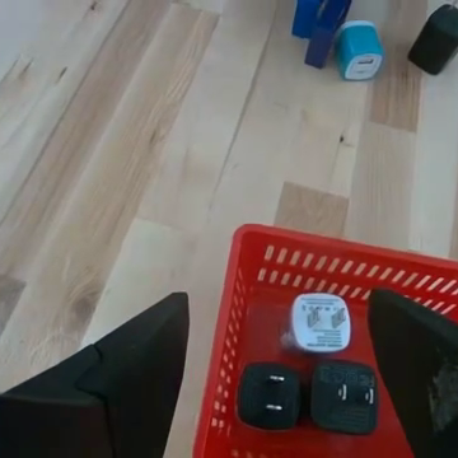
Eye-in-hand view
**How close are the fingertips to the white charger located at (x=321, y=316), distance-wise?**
Approximately 107 mm

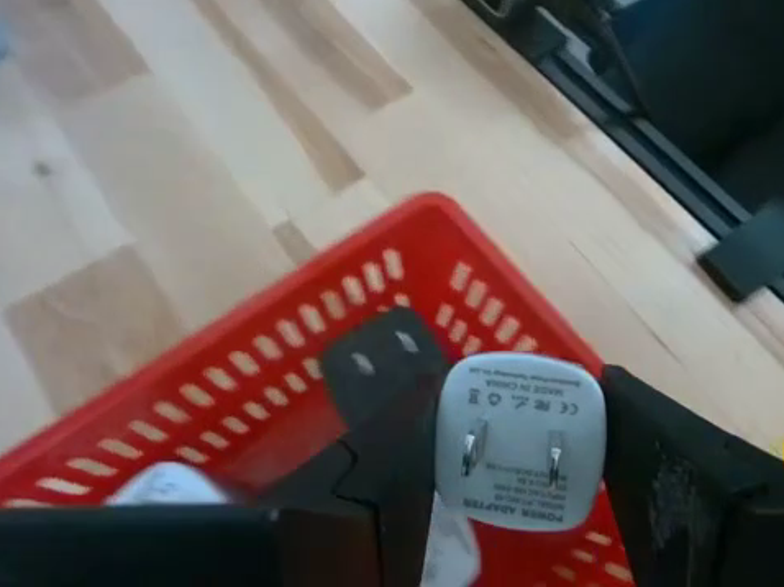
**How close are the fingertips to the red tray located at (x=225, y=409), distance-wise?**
Approximately 88 mm

